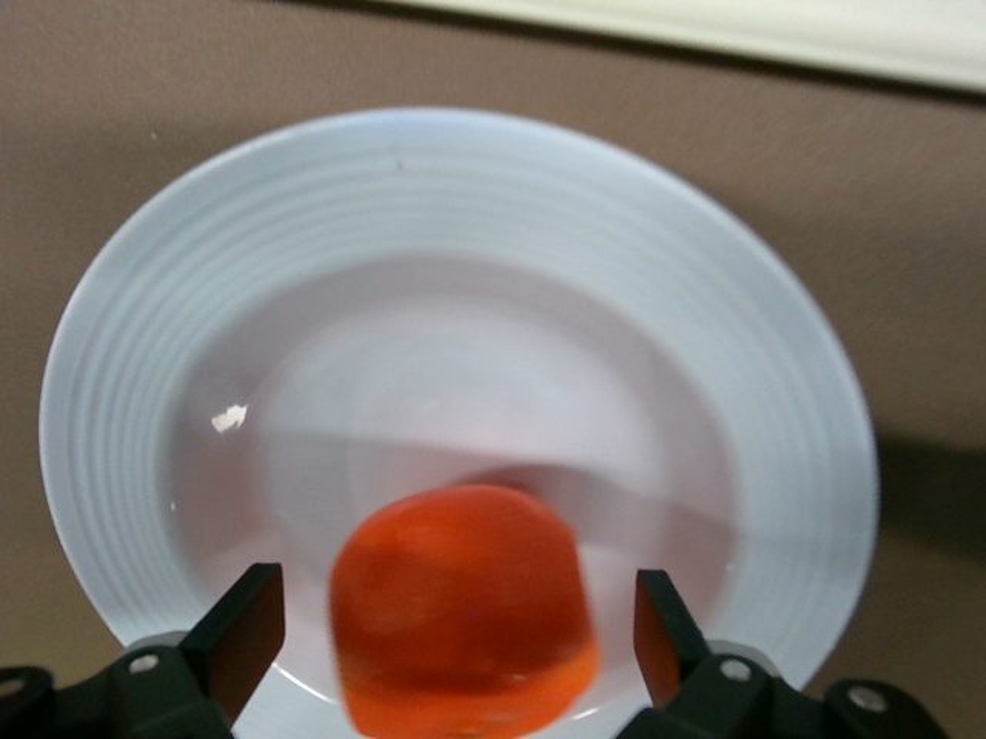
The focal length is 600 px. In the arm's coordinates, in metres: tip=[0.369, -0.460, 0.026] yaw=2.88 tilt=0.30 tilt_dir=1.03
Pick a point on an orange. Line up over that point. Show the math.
Orange: pixel (462, 608)
Spot straight below the gripper: (460, 601)
Error right in the image ≈ 0.005 m
Error up in the image ≈ 0.019 m
Image right, in the arm's axes = (cos(yaw), sin(yaw)) = (cos(2.88), sin(2.88)) = (-0.966, 0.259)
Image up, in the arm's axes = (-sin(yaw), cos(yaw)) = (-0.259, -0.966)
Move = error right × image right + error up × image up = 0.005 × (-0.966, 0.259) + 0.019 × (-0.259, -0.966) = (-0.010, -0.017) m
Goal = tip + move = (0.369, -0.460) + (-0.010, -0.017) = (0.359, -0.477) m
Length of the move = √((-0.010)² + (-0.017)²) = 0.01972 m
Already lined up (within 0.02 m)? 0.01972 < 0.02, so yes
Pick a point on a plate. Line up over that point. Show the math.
Plate: pixel (462, 171)
Spot straight below the gripper: (460, 601)
Error right in the image ≈ 0.005 m
Error up in the image ≈ 0.112 m
Image right, in the arm's axes = (cos(yaw), sin(yaw)) = (cos(2.88), sin(2.88)) = (-0.966, 0.259)
Image up, in the arm's axes = (-sin(yaw), cos(yaw)) = (-0.259, -0.966)
Move = error right × image right + error up × image up = 0.005 × (-0.966, 0.259) + 0.112 × (-0.259, -0.966) = (-0.034, -0.107) m
Goal = tip + move = (0.369, -0.460) + (-0.034, -0.107) = (0.335, -0.567) m
Length of the move = √((-0.034)² + (-0.107)²) = 0.112 m
Already lined up (within 0.02 m)? 0.112 ≥ 0.02, so no
